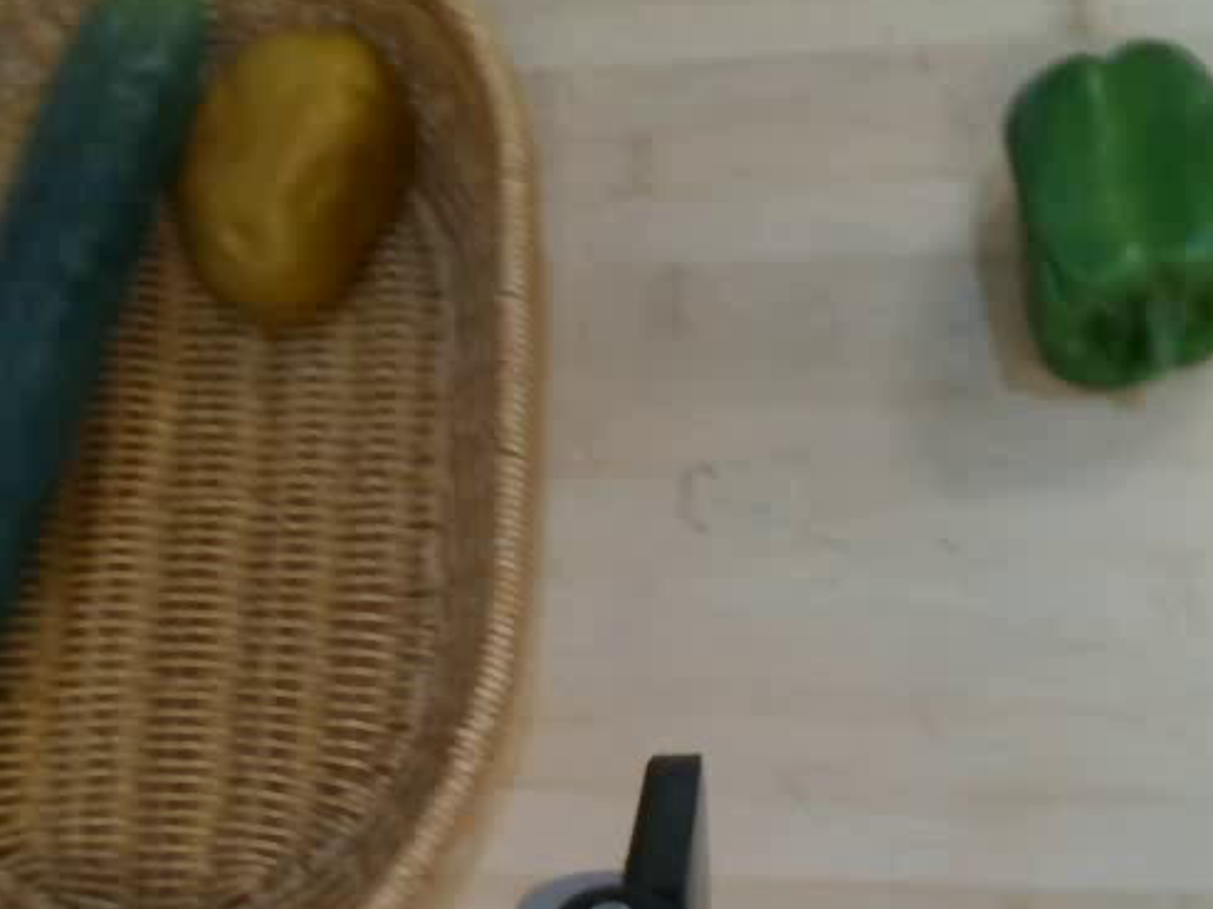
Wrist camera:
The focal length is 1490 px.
### To blur out the long dark green cucumber for privacy, which half of the image should I blur, left or right?
left

### Tallying items from right to left across the image, does the yellow-brown potato get tallied before the long dark green cucumber?
yes

### Is a leftward sweep from the image centre the one that risks meeting the yellow-brown potato?
yes

